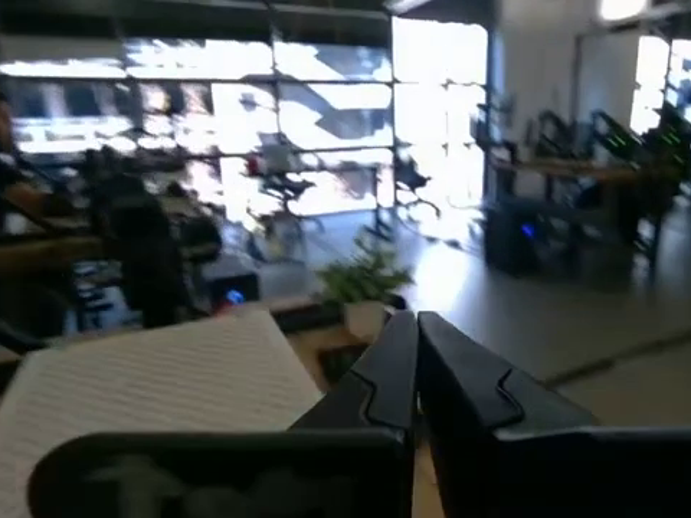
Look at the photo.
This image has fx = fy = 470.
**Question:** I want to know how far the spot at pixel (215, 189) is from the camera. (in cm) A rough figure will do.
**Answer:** 451

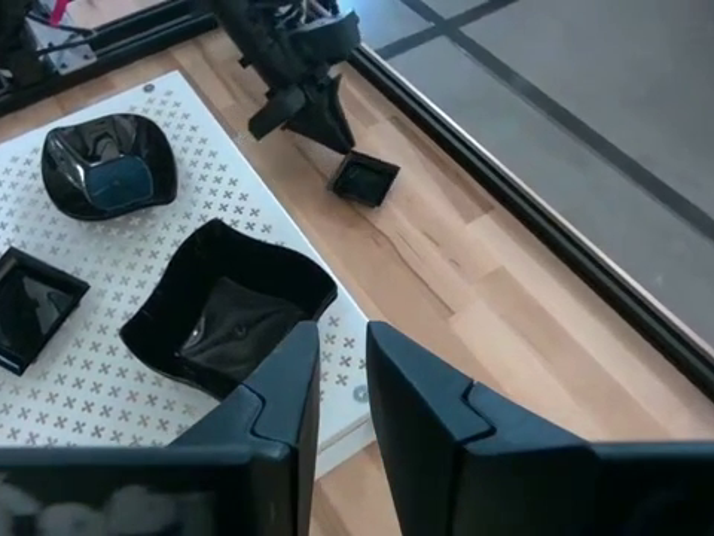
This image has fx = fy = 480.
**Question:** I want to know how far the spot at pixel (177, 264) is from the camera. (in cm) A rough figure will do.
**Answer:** 27

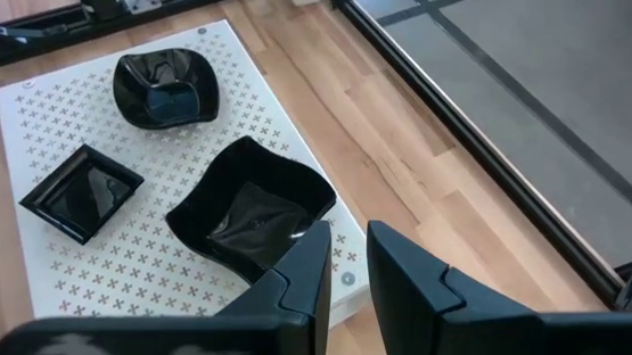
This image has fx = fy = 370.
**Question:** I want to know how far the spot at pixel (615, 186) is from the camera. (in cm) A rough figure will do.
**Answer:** 149

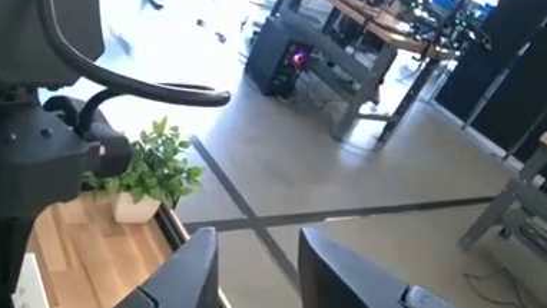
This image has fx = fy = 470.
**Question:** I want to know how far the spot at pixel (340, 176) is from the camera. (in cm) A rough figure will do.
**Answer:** 317

